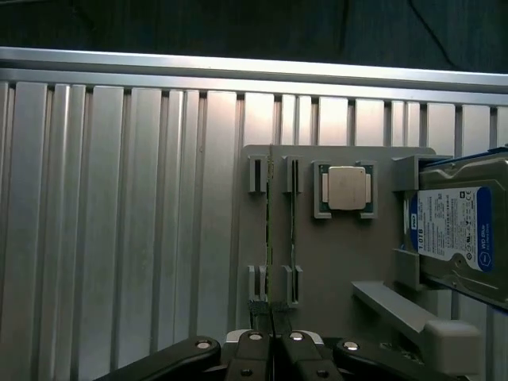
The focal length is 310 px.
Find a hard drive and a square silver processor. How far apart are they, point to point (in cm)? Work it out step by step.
Hard drive: pixel (457, 212), depth ≈ 24.0 cm
Square silver processor: pixel (348, 182), depth ≈ 31.0 cm
Difference in the image plane ≈ 6.9 cm
Depth difference = 31.0 - 24.0 = 7.0 cm
Distance = sqrt(difference in the image plane^2 + depth difference^2) = sqrt(6.9^2 + 7.0^2) = 9.8 cm
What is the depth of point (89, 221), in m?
0.321
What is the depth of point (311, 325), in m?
0.316
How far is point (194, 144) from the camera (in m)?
0.328
